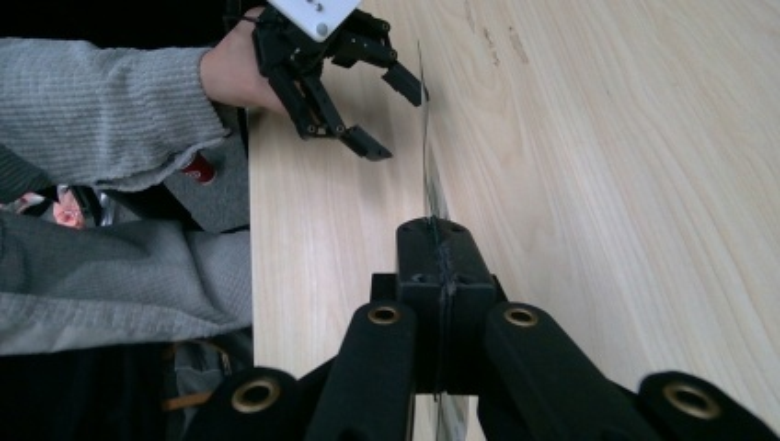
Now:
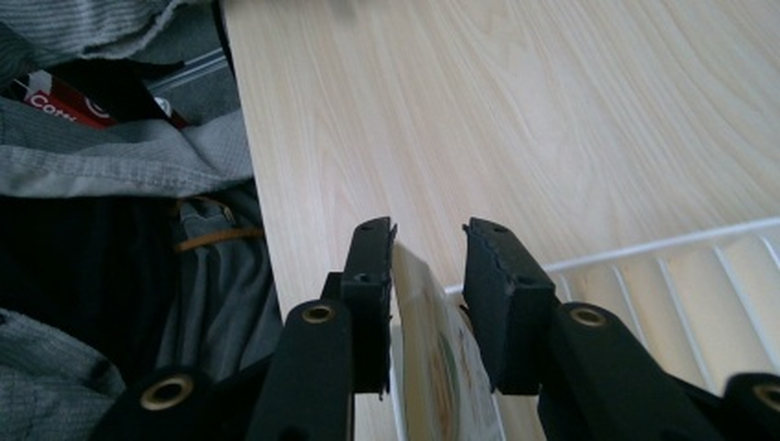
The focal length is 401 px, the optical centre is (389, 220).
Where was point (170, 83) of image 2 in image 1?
hidden
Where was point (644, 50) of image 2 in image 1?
[706, 317]
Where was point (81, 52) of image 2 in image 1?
[94, 183]
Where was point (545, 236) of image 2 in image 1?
out of view
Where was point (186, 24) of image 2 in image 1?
hidden
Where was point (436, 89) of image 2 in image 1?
hidden
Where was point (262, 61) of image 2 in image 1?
[278, 223]
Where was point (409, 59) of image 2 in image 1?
hidden
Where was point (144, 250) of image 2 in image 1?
[126, 414]
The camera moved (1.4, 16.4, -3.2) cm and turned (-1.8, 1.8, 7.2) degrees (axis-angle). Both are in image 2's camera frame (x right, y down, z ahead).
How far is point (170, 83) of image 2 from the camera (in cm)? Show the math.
In image 1: hidden, so can't triangulate
Estimated depth ≈ 132.5 cm
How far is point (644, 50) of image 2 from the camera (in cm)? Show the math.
In image 1: (706, 317)
Lens distortion: small
Corrected for the turn = (706, 317) rotated by (1.8, -1.8, -7.2) degrees = (693, 263)
Shift in y = 263 - 50 = 213 px
Pixels from centre = 263 - 220 = 43 px
Depth = (focal length * move down - pixels from centre * move ahead) / shift = (401 * 16.4 - 43 * (-3.2)) / 213 = (6576.4 - (-137.6)) / 213 = 6714 / 213 = 31.5 cm
